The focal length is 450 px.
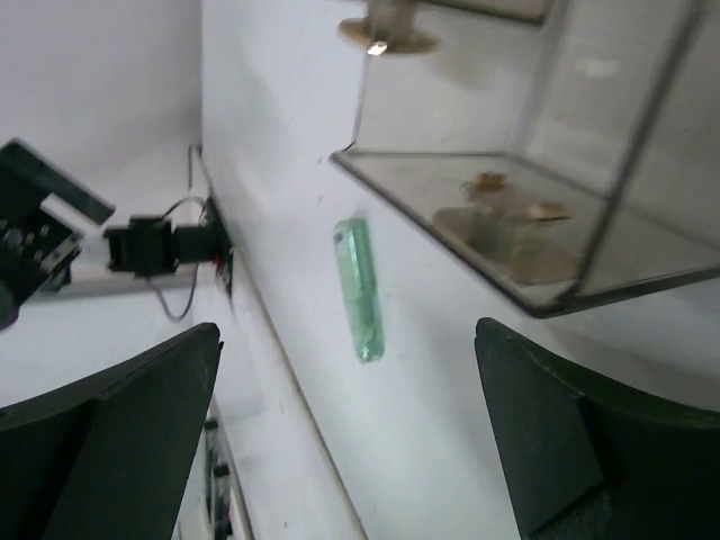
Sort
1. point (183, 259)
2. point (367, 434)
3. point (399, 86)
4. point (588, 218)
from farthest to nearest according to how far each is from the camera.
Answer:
1. point (183, 259)
2. point (367, 434)
3. point (399, 86)
4. point (588, 218)

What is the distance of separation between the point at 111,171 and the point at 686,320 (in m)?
0.979

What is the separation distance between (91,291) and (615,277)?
0.953 meters

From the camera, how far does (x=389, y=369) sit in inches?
9.82

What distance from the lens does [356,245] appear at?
0.258m

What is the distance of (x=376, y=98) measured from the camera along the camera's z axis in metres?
0.231

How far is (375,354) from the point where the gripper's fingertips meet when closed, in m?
0.114

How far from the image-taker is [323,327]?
1.103 feet

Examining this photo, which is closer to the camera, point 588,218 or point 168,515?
point 168,515

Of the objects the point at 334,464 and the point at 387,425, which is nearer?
the point at 387,425

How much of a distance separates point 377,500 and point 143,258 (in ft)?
1.565

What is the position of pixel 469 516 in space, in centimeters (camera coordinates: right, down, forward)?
(4.8, 11.0, 19.8)

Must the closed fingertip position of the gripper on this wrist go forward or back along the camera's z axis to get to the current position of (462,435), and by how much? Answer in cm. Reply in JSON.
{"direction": "forward", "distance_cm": 4.7}

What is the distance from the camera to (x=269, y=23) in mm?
371

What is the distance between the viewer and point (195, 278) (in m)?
0.923

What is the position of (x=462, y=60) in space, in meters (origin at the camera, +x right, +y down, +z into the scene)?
(0.039, -0.082, 0.170)

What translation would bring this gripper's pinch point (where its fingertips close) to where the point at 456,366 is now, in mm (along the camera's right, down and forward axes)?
(47, 22, 46)

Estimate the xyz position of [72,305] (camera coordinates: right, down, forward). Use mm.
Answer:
(-565, 63, 860)

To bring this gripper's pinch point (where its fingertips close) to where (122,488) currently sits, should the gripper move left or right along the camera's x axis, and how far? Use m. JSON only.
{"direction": "left", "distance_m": 0.044}

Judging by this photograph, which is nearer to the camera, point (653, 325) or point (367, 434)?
point (653, 325)

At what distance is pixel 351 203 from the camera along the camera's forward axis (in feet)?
0.887

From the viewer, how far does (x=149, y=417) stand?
0.100 m

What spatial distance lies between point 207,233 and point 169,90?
1.206 feet

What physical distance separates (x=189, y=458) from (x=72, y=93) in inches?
34.61

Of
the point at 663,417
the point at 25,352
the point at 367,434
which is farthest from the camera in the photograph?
the point at 25,352

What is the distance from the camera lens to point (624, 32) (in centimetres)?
11.5
